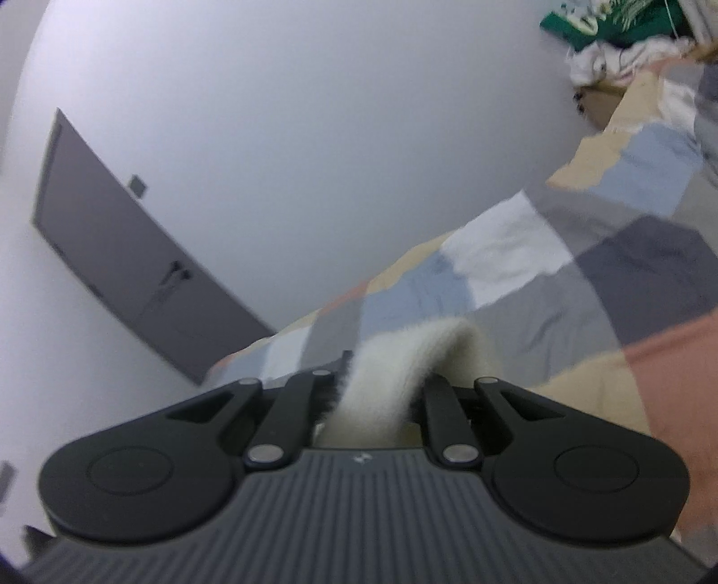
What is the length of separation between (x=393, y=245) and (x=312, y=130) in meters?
0.508

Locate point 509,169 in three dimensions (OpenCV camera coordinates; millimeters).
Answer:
(468, -397, 1003)

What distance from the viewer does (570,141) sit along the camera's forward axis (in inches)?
35.64

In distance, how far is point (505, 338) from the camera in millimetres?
420

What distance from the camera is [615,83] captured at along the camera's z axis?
609 millimetres

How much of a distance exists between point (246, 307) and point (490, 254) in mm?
1220

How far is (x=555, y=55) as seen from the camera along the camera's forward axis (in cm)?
74.6

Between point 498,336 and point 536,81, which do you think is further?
point 536,81

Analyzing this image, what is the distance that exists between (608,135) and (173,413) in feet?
2.380

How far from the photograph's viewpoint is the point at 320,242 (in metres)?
1.243

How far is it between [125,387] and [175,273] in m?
0.787

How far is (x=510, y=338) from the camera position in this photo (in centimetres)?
41.4

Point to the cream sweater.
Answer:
(404, 364)

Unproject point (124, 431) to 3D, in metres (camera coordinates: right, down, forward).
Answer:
(-0.054, 0.032, 0.053)

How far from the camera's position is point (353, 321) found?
70.3 cm

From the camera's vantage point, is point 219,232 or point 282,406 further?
point 219,232

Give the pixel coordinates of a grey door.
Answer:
(130, 251)

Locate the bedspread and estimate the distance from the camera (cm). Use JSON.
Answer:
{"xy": [560, 287], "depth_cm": 39.8}

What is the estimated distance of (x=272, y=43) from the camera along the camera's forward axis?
832 millimetres

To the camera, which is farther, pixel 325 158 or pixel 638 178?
pixel 325 158
